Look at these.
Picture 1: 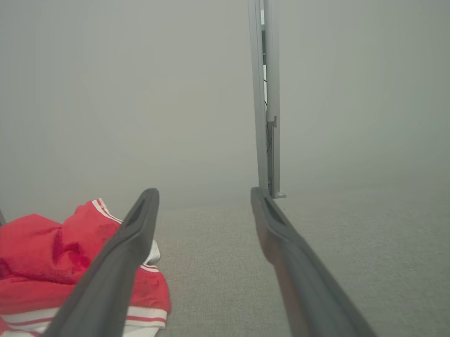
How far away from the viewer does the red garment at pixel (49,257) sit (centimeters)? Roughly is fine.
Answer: 22 centimetres
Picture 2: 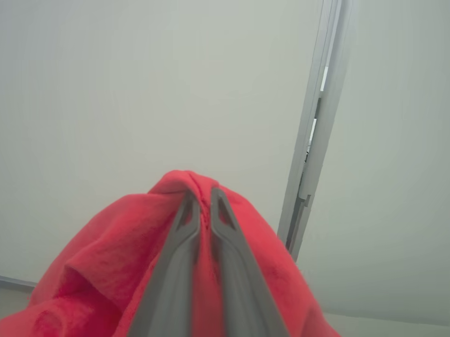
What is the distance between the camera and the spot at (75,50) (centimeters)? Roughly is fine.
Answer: 51 centimetres
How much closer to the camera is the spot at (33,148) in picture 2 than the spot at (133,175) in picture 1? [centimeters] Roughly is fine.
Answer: 17 centimetres
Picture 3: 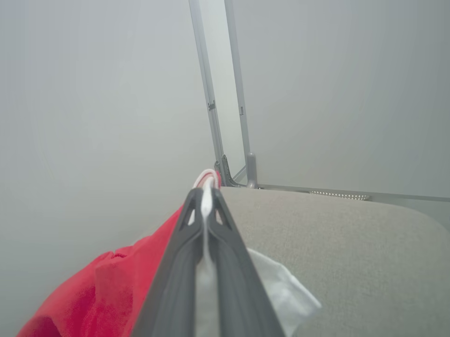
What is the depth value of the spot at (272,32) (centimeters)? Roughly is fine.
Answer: 82 centimetres
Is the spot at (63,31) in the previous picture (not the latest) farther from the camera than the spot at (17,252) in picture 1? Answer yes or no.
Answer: yes
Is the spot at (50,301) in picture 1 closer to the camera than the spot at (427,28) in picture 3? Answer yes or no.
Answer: yes
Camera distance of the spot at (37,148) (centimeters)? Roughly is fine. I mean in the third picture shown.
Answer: 47 centimetres
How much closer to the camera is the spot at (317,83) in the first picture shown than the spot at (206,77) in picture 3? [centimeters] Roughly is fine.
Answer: 29 centimetres
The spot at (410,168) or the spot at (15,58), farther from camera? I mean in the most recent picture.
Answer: the spot at (410,168)
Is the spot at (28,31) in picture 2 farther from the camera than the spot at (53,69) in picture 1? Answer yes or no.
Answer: no
